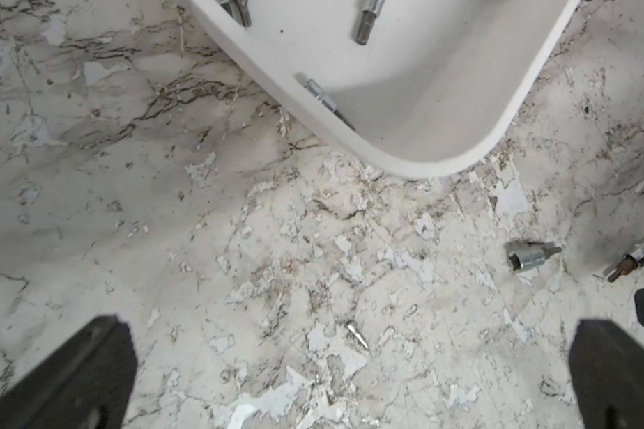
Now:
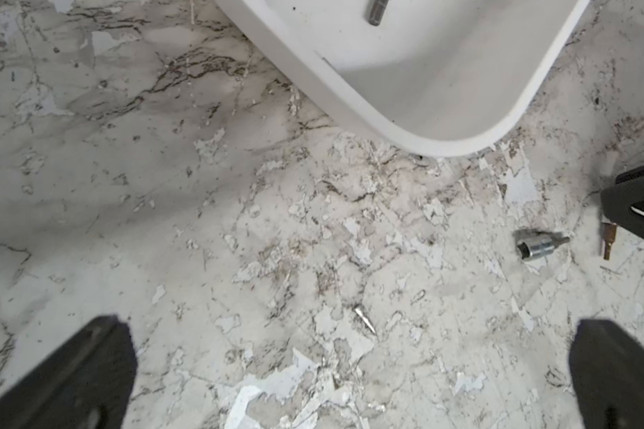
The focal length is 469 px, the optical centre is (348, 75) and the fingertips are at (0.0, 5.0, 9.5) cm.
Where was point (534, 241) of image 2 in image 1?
[525, 252]
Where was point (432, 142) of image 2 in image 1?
[416, 164]
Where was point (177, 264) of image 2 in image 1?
[171, 287]
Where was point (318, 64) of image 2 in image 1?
[299, 93]
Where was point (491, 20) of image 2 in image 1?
[478, 34]
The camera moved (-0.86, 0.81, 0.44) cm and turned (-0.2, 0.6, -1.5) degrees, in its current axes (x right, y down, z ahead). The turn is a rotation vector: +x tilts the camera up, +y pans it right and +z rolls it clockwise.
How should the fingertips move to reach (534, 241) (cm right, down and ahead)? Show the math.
Match in image 1: (525, 252)
Lens distortion: small
With the camera's turn undone = (525, 252) rotated by (0.2, -0.6, 1.5) degrees = (515, 254)
Parallax in x = 515 - 534 = -19 px
Pixels from centre = 515 - 348 = 167 px
Depth = (focal length × move right - pixels from centre × move ahead) / parallax = (469 × (-0.86) - 167 × 0.44) / (-19) = (-403.34 - 73.48) / (-19) = -476.82 / (-19) = 25.1 cm
Right of the camera ≈ 9.9 cm
Down from the camera ≈ 8.3 cm
Offset = (right, down, depth) - fingertips = (9.9, 8.3, 25.1) - (0.0, 5.0, 9.5) = (9.9, 3.3, 15.6) cm
Between the fingers? no
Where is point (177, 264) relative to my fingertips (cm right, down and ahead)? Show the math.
Match in image 1: (171, 287)
Lens distortion: small, but non-square pixels can throw off triangulation
Depth by eye ≈ 19.2 cm
Right of the camera ≈ -7.0 cm
Down from the camera ≈ 7.3 cm
Offset = (right, down, depth) - fingertips = (-7.0, 7.3, 19.2) - (0.0, 5.0, 9.5) = (-7.0, 2.3, 9.7) cm
Between the fingers? no
